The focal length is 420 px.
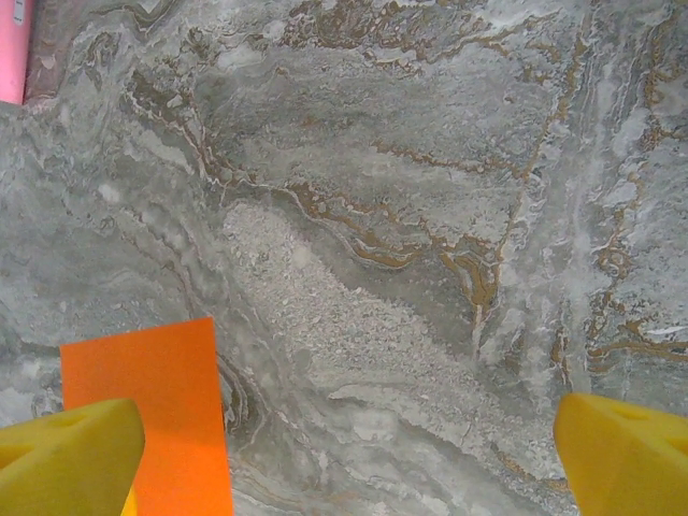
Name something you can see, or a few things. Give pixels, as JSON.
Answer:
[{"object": "pink stick", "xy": [13, 48]}, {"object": "sheet", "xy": [151, 419]}]

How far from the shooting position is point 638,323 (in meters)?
0.147

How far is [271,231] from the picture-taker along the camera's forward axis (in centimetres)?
24.0

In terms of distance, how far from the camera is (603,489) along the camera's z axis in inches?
3.10

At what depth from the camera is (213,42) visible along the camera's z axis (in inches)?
10.76

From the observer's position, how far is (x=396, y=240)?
19.8cm

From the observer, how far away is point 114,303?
1.050ft

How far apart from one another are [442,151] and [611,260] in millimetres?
81

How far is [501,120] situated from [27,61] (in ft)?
1.574

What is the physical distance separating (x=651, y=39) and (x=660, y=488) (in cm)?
15.4

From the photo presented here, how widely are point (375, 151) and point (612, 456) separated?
0.530ft

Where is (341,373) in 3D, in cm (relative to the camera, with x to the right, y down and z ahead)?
(-0.2, 5.8, 21.1)

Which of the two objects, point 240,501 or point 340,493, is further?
point 240,501

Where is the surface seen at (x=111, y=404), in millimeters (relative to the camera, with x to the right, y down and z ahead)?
(-48, 30, 86)

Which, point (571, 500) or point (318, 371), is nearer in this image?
point (571, 500)

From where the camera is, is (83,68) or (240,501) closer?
(240,501)

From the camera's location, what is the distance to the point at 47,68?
1.305 feet

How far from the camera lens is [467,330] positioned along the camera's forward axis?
179 mm
